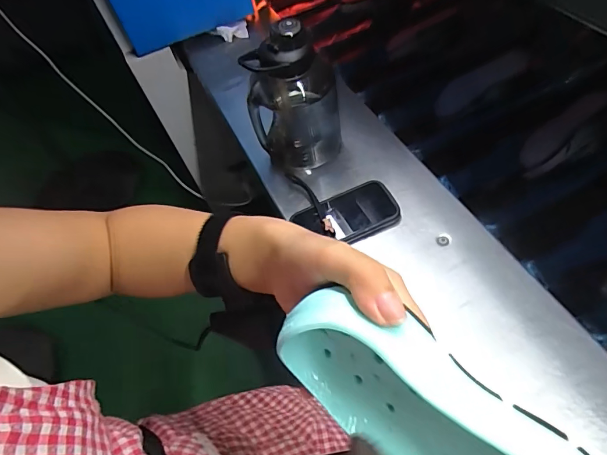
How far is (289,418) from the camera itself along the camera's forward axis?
48.8 centimetres

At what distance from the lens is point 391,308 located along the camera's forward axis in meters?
0.194

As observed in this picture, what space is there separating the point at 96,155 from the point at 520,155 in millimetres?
1966

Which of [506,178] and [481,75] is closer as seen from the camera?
[506,178]

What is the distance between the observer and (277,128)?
0.719 m

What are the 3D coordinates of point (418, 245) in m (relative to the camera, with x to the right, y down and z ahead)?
(0.160, 0.023, 0.566)

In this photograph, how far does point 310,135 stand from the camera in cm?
70.1

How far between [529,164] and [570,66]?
24.2 cm

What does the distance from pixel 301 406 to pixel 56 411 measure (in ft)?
1.051

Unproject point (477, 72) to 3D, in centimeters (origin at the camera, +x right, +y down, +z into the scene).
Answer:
(32.8, -29.3, 73.8)

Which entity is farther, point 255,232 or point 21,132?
point 21,132

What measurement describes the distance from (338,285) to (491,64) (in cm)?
69.1

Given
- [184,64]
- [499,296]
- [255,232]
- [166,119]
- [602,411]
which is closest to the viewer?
[255,232]

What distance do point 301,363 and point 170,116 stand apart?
3.379 ft

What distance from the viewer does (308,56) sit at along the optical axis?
1.784ft

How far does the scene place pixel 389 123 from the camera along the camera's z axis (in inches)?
29.97

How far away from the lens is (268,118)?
62.4 cm

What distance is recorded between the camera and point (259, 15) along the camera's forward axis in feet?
3.548

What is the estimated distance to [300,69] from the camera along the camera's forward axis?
0.546 m

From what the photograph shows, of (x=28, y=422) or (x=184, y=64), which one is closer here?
(x=28, y=422)

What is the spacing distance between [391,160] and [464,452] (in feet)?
1.632

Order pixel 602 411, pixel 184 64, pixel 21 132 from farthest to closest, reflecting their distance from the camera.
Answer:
1. pixel 21 132
2. pixel 184 64
3. pixel 602 411

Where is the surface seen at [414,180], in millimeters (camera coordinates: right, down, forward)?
(170, -74, 615)
